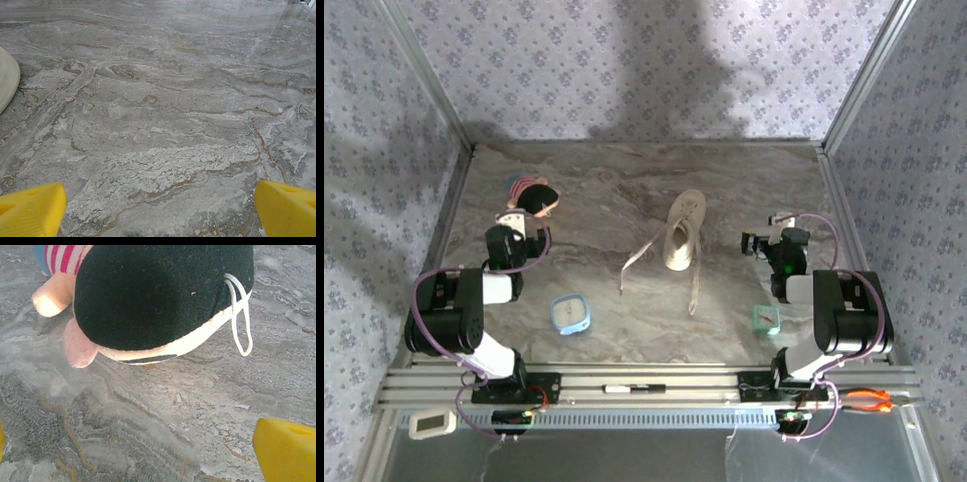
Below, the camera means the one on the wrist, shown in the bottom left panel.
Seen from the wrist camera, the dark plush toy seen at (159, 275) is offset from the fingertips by 1.4cm right.
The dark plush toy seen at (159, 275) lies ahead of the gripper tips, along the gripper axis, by 4.3cm.
